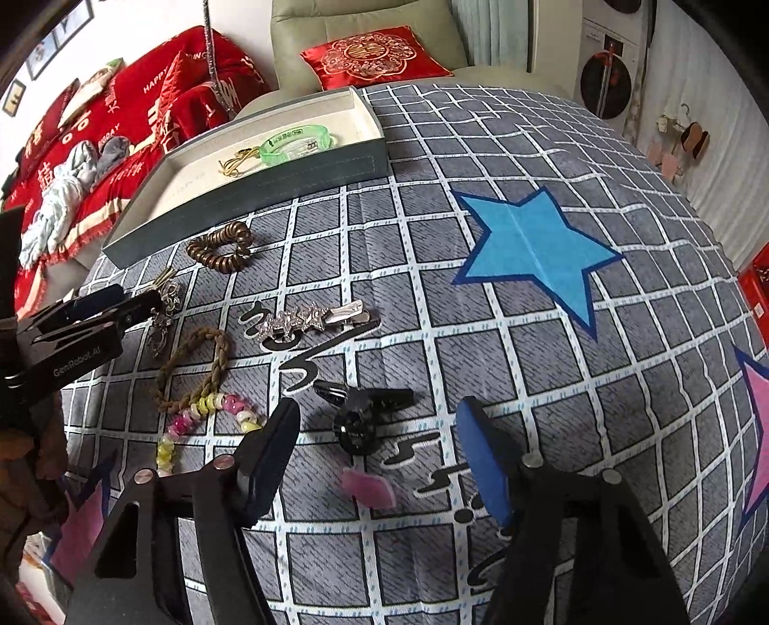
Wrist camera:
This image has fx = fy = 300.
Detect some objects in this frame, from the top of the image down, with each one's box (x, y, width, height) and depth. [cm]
gray shallow box: [103, 88, 286, 180], 25.9 cm
green bracelet: [259, 125, 73, 42], 27.1 cm
gold hair clip: [219, 147, 41, 30], 26.2 cm
brown braided hair tie: [186, 221, 67, 53], 18.3 cm
silver hair clip: [239, 300, 132, 43], 15.0 cm
brown braided hair tie: [152, 327, 77, 87], 14.0 cm
black hair claw clip: [313, 380, 101, 76], 11.4 cm
colorful beaded bracelet: [156, 392, 110, 85], 12.9 cm

